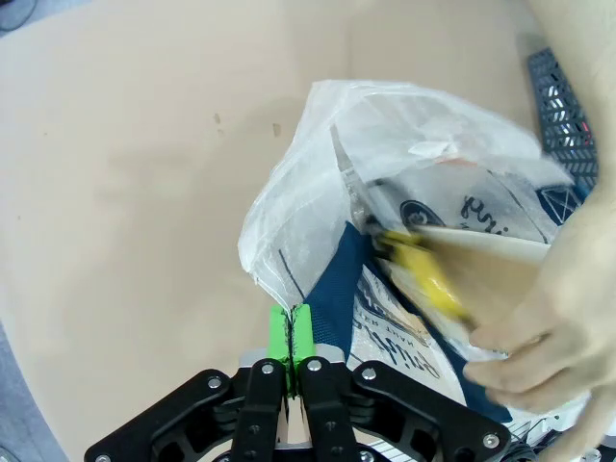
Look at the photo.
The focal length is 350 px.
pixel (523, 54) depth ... 14.6 in
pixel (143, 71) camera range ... 11.7 in
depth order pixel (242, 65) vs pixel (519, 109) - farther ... Pixel (519, 109)
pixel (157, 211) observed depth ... 12.7 in
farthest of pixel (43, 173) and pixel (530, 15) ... Pixel (530, 15)
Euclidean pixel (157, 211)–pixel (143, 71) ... 5.7 in
